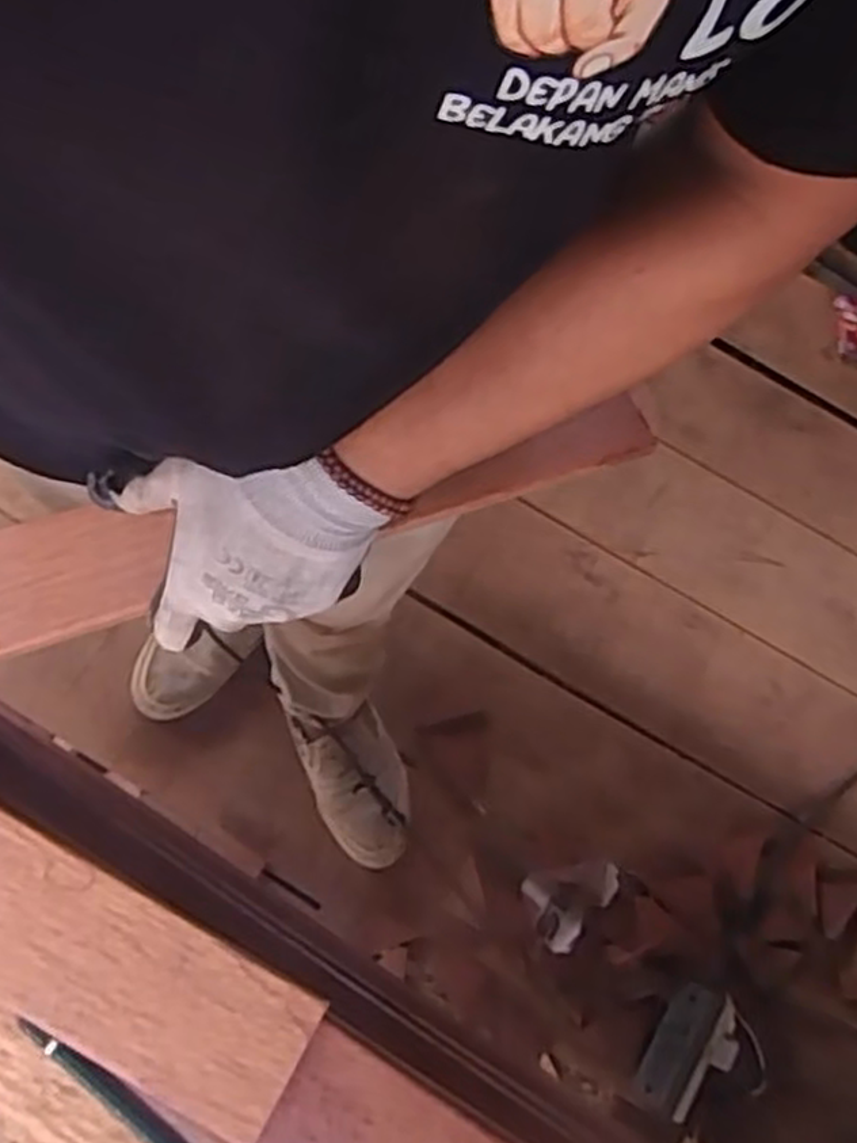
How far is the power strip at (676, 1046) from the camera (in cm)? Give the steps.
Opposite edges: (720, 991), (657, 1122)
Real span ≈ 16.6 cm
Span in the image = √((720 - 657)² + (1122 - 991)²) = 145 px
Focal length ≈ 930 px
Distance from the camera = focal length · real span / span in the image = 930 · 16.6 / 145 = 106.5 cm
